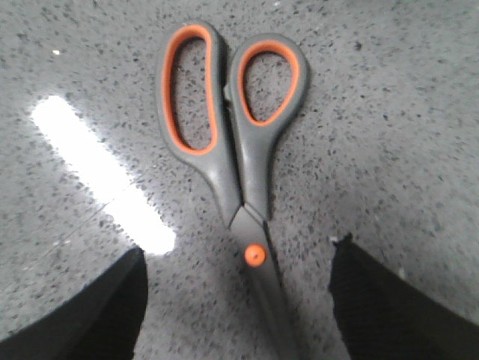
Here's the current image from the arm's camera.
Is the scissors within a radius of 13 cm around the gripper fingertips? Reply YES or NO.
YES
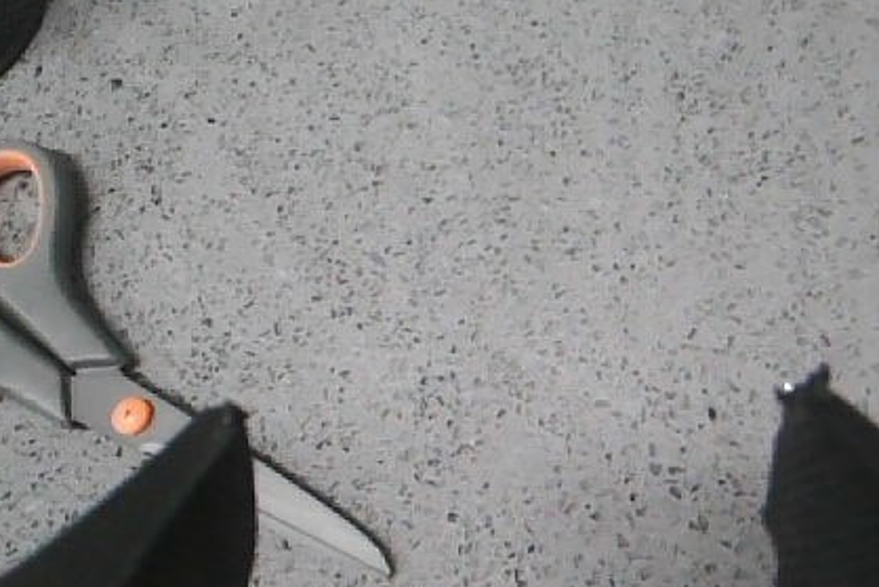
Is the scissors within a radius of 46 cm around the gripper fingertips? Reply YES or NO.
YES
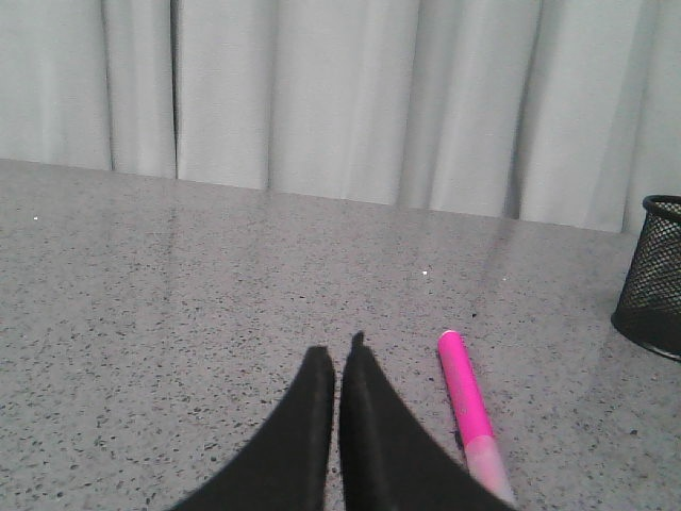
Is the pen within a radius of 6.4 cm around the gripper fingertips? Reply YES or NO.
NO
